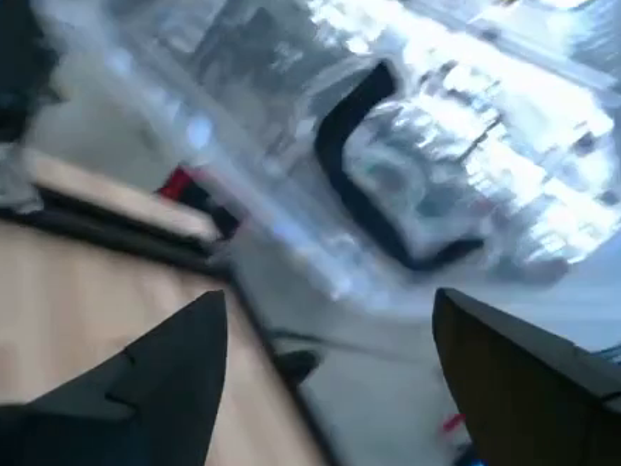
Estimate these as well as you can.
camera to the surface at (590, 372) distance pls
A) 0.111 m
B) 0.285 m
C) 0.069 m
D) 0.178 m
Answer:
C
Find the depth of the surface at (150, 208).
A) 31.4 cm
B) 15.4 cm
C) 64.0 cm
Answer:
C
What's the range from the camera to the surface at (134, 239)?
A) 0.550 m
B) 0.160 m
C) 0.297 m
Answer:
A
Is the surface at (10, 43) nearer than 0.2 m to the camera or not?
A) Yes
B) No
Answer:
B
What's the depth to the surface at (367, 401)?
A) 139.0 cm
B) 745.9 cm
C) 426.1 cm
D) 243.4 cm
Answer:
D
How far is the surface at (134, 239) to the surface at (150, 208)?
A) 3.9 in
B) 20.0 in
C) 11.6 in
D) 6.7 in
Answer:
A
